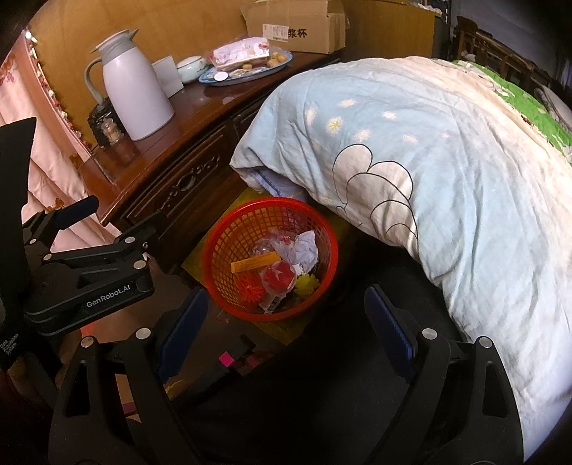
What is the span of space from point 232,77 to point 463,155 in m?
0.596

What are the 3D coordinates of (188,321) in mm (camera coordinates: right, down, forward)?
(-43, 40, 83)

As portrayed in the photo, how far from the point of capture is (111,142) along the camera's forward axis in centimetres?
46.7

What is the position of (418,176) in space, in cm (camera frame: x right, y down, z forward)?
(10.0, -4.0, 14.4)

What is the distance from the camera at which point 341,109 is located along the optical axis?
7.94 inches

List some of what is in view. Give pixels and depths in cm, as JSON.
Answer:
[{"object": "red basket", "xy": [215, 258], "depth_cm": 35.7}]

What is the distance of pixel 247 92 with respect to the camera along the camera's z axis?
0.484 m

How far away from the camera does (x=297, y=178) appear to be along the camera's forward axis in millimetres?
307

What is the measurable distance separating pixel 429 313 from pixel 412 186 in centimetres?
9.8

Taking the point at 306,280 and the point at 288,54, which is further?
the point at 288,54

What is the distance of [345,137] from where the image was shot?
0.192 m

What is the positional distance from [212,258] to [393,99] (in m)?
0.344

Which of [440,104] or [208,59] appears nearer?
[440,104]

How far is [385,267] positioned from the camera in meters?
0.192

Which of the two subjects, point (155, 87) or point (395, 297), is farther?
point (155, 87)

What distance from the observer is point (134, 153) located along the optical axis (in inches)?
15.94

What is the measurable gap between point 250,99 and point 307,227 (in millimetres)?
374

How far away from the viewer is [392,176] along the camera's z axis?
157 millimetres
